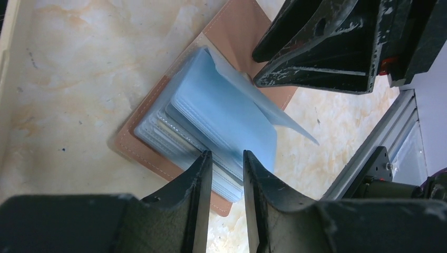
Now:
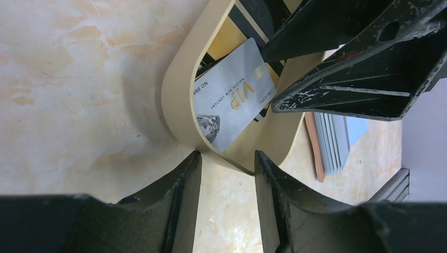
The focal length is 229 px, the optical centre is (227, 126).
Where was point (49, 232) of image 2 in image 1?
on the gripper
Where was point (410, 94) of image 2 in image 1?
moved
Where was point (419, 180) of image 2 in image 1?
[427, 101]
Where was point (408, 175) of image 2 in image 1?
[414, 97]
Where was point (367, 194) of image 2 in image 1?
[345, 155]
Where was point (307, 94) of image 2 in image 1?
moved
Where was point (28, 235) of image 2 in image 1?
on the gripper
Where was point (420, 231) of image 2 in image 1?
on the gripper
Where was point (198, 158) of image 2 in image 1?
on the gripper
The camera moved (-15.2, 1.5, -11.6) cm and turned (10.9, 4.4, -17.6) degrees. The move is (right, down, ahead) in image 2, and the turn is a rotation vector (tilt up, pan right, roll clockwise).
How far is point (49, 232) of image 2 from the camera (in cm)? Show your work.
In image 1: it moves with the camera, so can't triangulate
Depth by eye ≈ 3.1 cm
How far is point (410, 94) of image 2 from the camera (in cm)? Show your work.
In image 1: it moved, so can't triangulate
Depth by eye ≈ 12.6 cm
